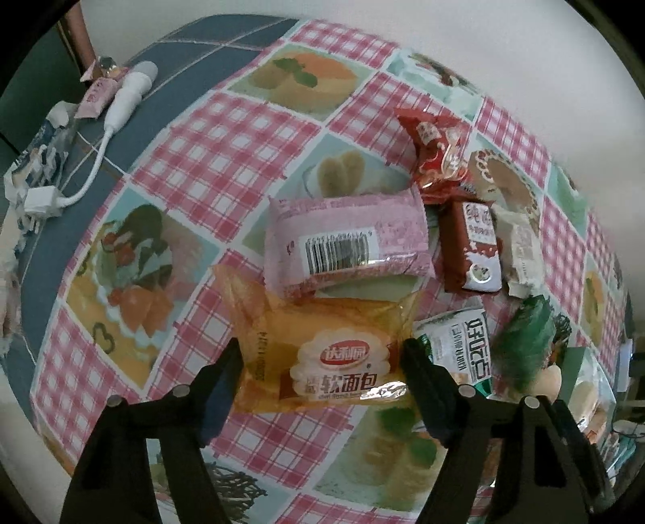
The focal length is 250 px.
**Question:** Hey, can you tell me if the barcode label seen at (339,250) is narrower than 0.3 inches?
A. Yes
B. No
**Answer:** B. No

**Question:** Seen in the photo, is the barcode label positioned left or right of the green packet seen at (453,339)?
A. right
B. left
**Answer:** B. left

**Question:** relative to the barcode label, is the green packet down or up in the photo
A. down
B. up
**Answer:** A. down

